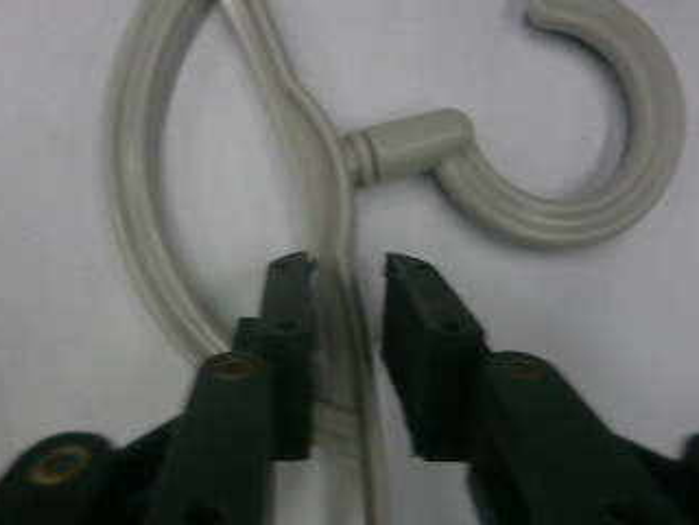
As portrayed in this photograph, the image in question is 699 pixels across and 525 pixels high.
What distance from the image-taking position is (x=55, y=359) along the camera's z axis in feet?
0.33

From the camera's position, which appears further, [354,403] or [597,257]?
[597,257]

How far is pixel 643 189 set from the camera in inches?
4.70

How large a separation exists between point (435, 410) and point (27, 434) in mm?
90

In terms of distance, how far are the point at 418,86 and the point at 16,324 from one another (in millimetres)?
111

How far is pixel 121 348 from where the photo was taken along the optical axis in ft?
0.34

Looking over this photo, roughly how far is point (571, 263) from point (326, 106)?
72 millimetres

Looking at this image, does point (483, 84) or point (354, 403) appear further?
point (483, 84)

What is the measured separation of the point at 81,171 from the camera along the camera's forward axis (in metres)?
0.10

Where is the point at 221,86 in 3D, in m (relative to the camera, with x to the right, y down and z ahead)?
(-0.031, -0.042, 0.112)

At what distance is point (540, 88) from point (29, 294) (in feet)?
0.44

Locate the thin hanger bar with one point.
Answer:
[341,219]

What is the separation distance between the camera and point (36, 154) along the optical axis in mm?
104

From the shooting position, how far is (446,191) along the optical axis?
0.379ft

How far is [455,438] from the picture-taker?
7.6 centimetres

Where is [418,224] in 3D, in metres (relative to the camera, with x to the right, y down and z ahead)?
(0.016, -0.009, 0.118)

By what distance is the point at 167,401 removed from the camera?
0.10 m
